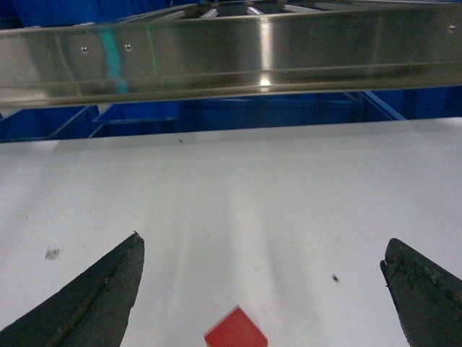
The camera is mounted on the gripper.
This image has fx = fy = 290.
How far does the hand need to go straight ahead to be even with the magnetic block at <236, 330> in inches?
2.0 inches

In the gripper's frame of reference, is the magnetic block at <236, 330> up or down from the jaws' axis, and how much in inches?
Down: 5.1 inches

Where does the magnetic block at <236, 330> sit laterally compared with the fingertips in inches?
Left: 0.4 inches

